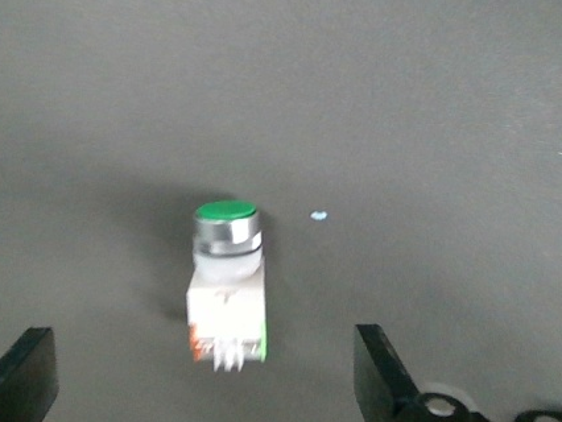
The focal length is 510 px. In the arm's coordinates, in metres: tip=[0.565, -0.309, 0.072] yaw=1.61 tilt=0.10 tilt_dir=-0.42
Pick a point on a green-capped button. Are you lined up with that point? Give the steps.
Green-capped button: pixel (226, 285)
Going straight down, the gripper lands at: (217, 303)
Offset right in the image ≈ 0.003 m
Offset up in the image ≈ 0.007 m
Image right, in the arm's axes = (cos(yaw), sin(yaw)) = (cos(1.61), sin(1.61)) = (-0.039, 0.999)
Image up, in the arm's axes = (-sin(yaw), cos(yaw)) = (-0.999, -0.039)
Move = offset right · image right + offset up · image up = 0.003 · (-0.039, 0.999) + 0.007 · (-0.999, -0.039) = (-0.007, 0.003) m
Target = tip + move = (0.565, -0.309) + (-0.007, 0.003) = (0.558, -0.306) m
Distance to move = √((-0.007)² + 0.003²) = 0.008 m
Lined up (within 0.02 m)? 0.008 < 0.02, so yes
